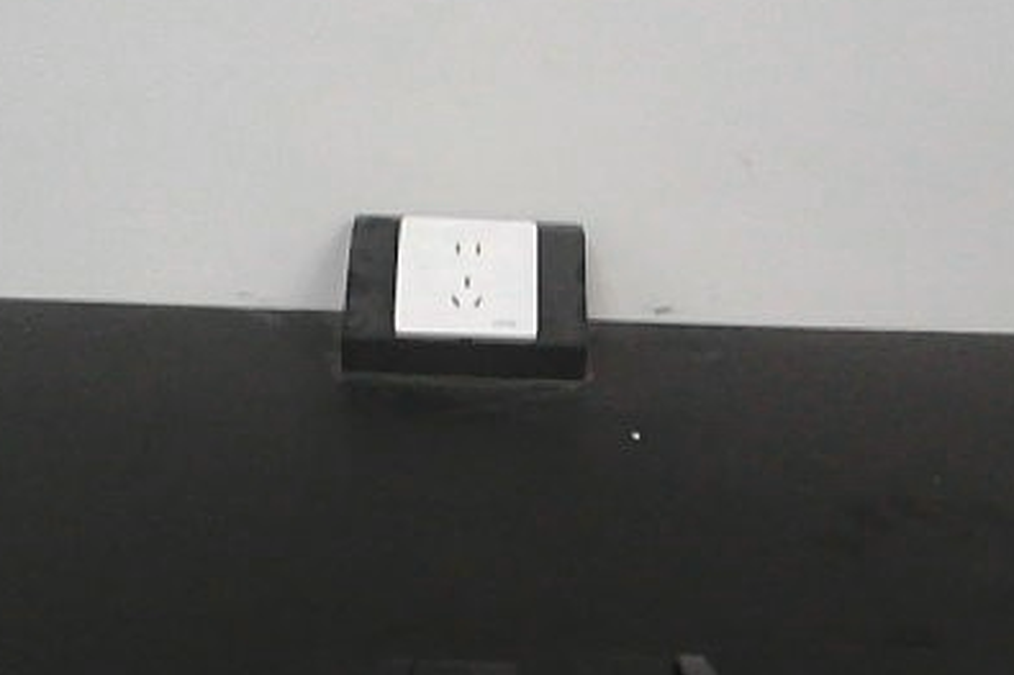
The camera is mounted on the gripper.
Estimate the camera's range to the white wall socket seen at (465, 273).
The camera is separated from the white wall socket seen at (465, 273) by 0.776 meters.
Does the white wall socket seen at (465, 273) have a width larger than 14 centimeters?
no
